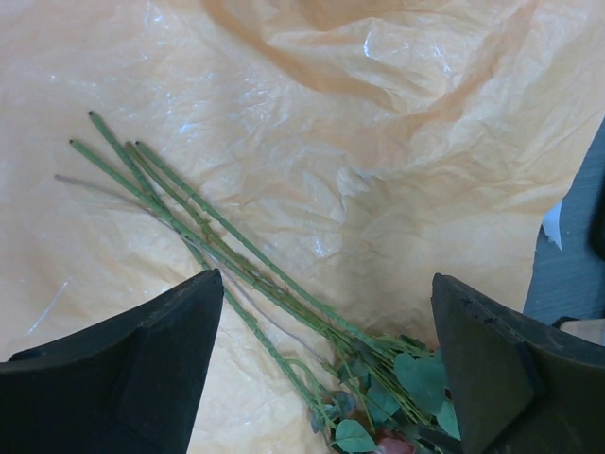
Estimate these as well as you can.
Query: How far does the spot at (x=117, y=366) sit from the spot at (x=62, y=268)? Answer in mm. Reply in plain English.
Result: From the spot at (x=62, y=268) to the spot at (x=117, y=366) it is 247 mm.
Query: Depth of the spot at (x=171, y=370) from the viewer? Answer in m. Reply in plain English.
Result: Along the camera's viewing axis, the spot at (x=171, y=370) is 0.104 m out.
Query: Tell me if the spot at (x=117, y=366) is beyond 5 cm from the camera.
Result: yes
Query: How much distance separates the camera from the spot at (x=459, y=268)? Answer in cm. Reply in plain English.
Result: The spot at (x=459, y=268) sits 37.0 cm from the camera.
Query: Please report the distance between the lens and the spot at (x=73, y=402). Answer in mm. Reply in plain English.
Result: Measured from the camera, the spot at (x=73, y=402) is 66 mm away.
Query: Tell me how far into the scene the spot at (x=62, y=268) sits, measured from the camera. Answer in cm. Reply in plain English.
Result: The z-distance from the camera to the spot at (x=62, y=268) is 29.0 cm.
